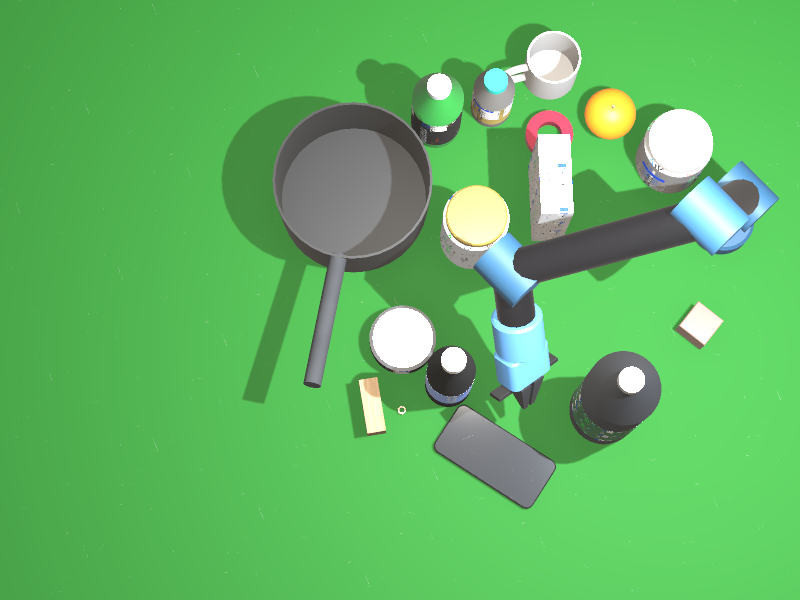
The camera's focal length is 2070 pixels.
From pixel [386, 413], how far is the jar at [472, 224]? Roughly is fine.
1 foot
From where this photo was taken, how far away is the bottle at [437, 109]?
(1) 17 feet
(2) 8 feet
2
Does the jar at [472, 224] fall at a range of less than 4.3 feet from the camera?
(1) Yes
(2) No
2
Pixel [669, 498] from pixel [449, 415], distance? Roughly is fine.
1 foot
